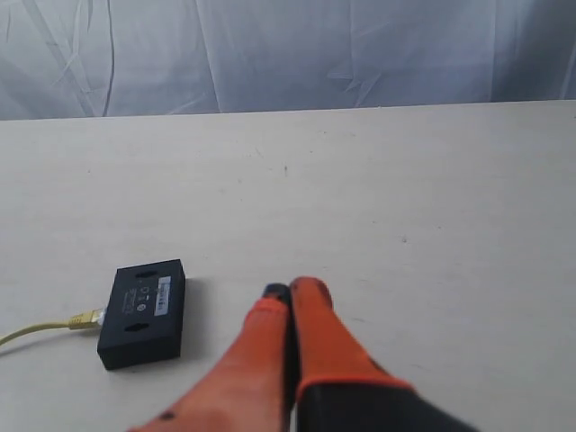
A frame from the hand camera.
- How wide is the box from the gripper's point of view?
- 6 cm
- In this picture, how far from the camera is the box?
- 33 cm
